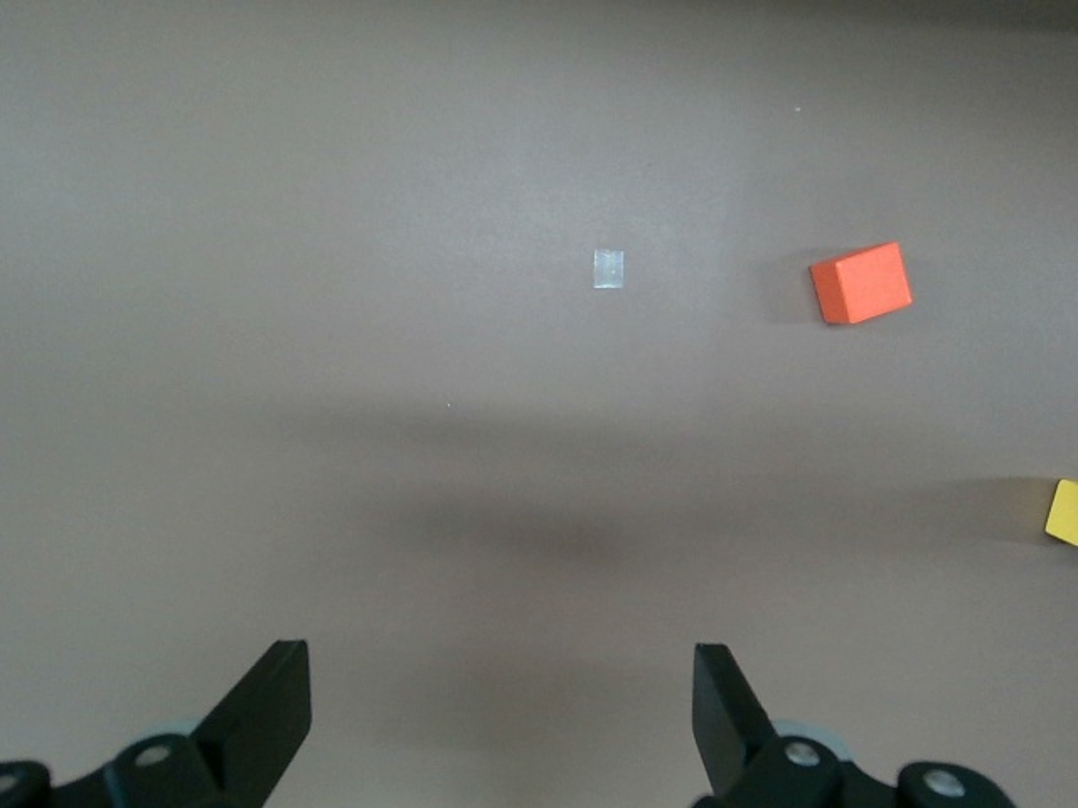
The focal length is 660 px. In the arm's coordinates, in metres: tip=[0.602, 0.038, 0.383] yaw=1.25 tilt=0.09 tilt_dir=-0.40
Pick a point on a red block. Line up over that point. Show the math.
Red block: at (863, 285)
Where the gripper would land: (535, 404)
Gap right in the picture ≈ 0.244 m
Gap up in the picture ≈ 0.091 m
Picture right, in the arm's axes = (cos(yaw), sin(yaw)) = (cos(1.25), sin(1.25)) = (0.315, 0.949)
Picture up, in the arm's axes = (-sin(yaw), cos(yaw)) = (-0.949, 0.315)
Move = gap right × picture right + gap up × picture up = 0.244 × (0.315, 0.949) + 0.091 × (-0.949, 0.315) = (-0.009, 0.260) m
Target = tip + move = (0.602, 0.038) + (-0.009, 0.260) = (0.593, 0.298) m
Distance to move = √((-0.009)² + 0.260²) = 0.260 m
Already lined up (within 0.02 m)? 0.260 ≥ 0.02, so no
